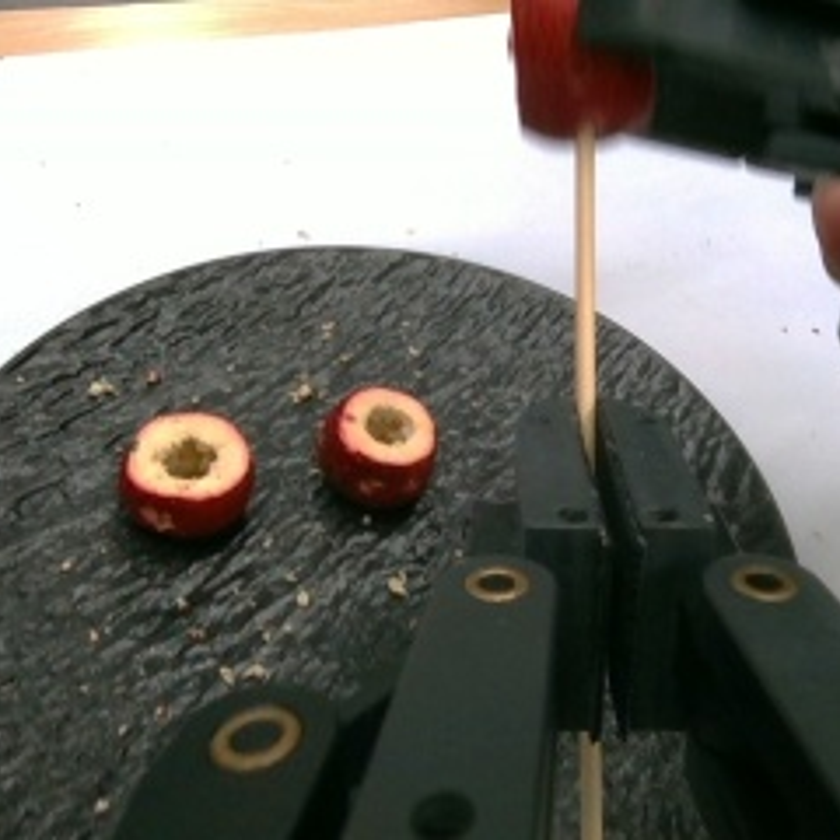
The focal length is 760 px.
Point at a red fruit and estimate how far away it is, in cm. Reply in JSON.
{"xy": [190, 463], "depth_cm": 17.9}
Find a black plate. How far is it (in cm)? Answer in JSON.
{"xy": [57, 628], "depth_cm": 15.5}
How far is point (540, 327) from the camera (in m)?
0.247
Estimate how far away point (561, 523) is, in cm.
7.7
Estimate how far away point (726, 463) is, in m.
0.219
